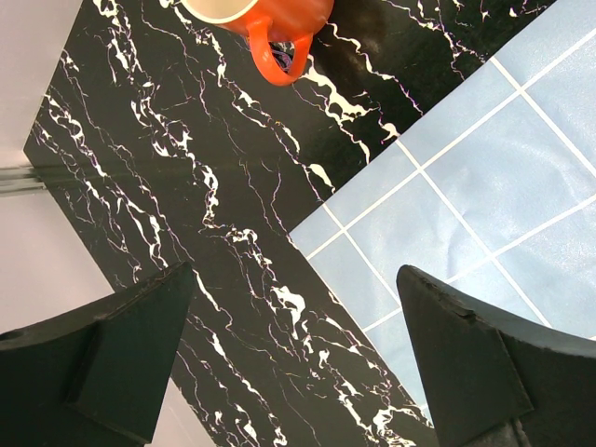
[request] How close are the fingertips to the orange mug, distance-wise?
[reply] 16.3cm from the fingertips.
